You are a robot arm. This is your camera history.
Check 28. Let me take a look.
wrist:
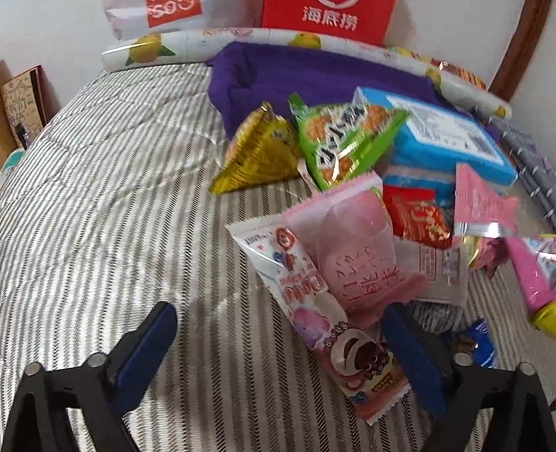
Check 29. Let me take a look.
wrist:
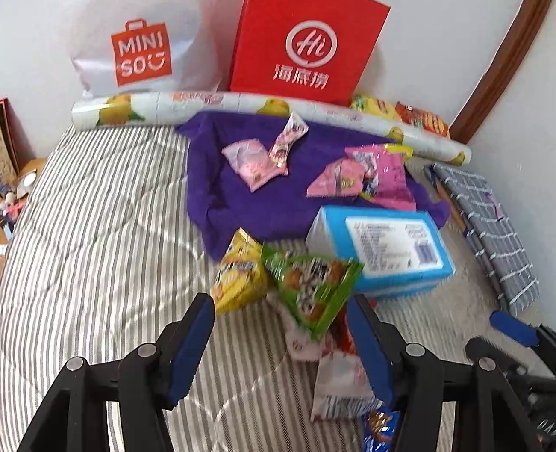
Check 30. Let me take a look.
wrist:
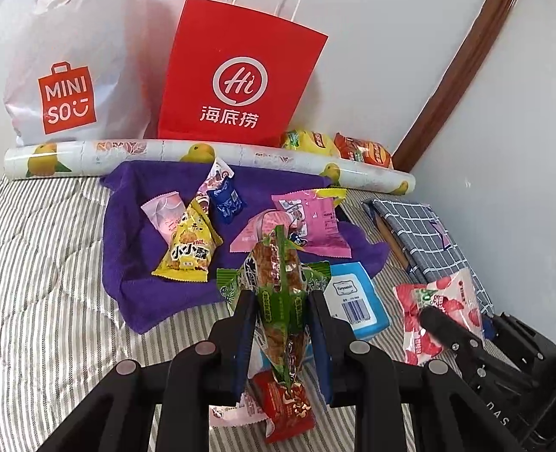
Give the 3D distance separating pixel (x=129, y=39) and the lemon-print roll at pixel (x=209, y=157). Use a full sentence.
The vector from pixel (x=129, y=39) to the lemon-print roll at pixel (x=209, y=157) has a length of 216 millimetres.
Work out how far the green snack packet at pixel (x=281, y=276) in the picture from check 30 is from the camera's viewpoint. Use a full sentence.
The range from the camera to the green snack packet at pixel (x=281, y=276) in the picture from check 30 is 106 millimetres.
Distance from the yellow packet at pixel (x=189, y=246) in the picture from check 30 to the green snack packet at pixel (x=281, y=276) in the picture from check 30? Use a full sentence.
As the crow flies, the green snack packet at pixel (x=281, y=276) in the picture from check 30 to the yellow packet at pixel (x=189, y=246) in the picture from check 30 is 170 millimetres.
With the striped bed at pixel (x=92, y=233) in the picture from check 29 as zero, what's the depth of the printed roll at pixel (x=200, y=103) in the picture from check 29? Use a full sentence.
Depth-wise, the printed roll at pixel (x=200, y=103) in the picture from check 29 exceeds the striped bed at pixel (x=92, y=233) in the picture from check 29 by 111 millimetres.
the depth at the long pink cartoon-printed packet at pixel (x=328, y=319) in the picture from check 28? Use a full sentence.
The estimated depth of the long pink cartoon-printed packet at pixel (x=328, y=319) in the picture from check 28 from the camera is 111 millimetres.
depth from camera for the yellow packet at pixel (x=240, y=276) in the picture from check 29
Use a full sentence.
The camera sees the yellow packet at pixel (x=240, y=276) in the picture from check 29 at a depth of 195 millimetres.
